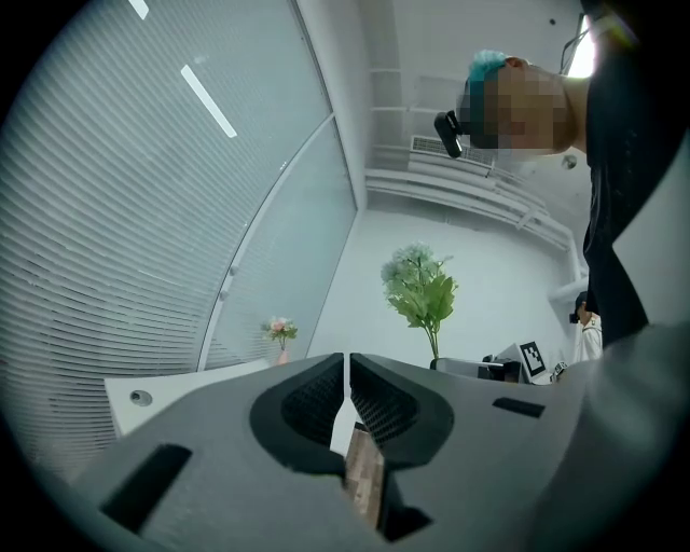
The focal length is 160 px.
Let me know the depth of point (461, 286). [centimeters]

152.6 centimeters

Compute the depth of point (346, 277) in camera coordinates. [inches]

65.8 inches

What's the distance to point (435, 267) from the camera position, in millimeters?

262 millimeters

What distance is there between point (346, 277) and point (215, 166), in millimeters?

1409 millimeters

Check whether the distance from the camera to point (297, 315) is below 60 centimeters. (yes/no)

No

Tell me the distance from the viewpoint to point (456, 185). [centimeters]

141.0 centimeters

